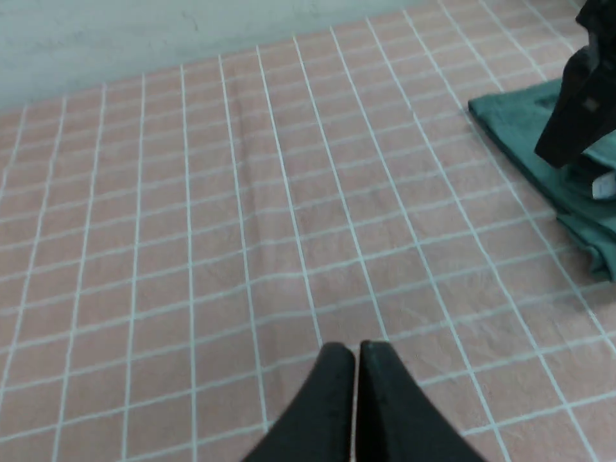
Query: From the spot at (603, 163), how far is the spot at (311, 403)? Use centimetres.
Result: 40.7
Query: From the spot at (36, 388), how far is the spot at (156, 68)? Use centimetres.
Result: 45.4
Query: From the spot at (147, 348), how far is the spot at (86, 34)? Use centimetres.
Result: 43.8
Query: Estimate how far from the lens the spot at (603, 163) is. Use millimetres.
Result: 422
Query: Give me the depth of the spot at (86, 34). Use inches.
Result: 28.0
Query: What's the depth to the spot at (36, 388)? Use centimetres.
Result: 44.3
